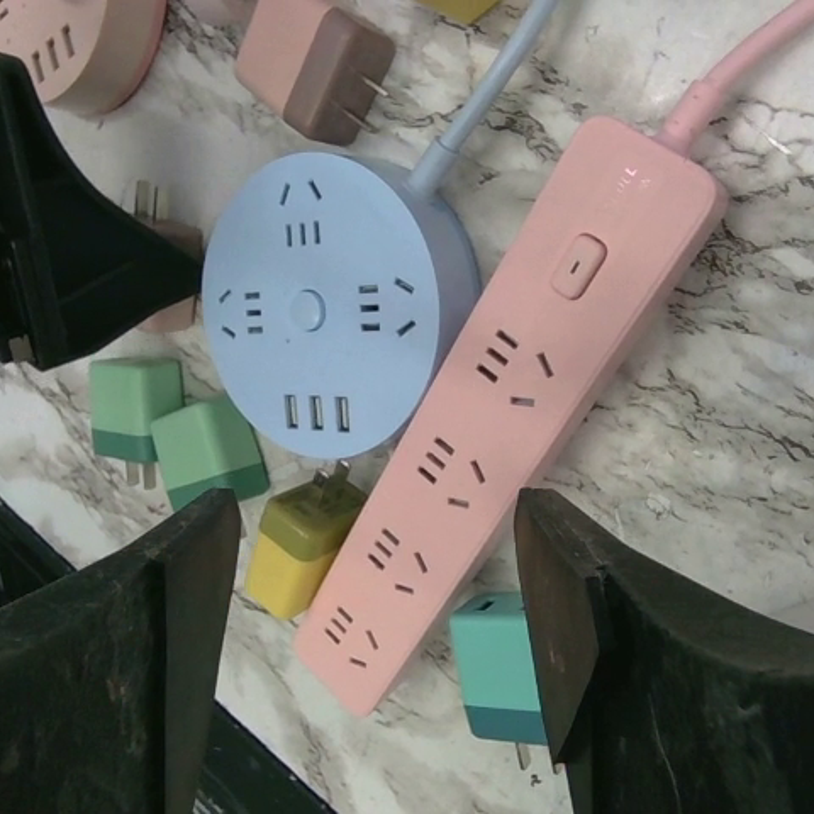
If you push the long pink power strip sideways from its left side, as seen from the camera, does it move away from the gripper or toward the gripper?
=> Away from the gripper
Relative to the long pink power strip, does the gripper go toward or away from it when sliding slightly right in the camera's view?
=> Toward
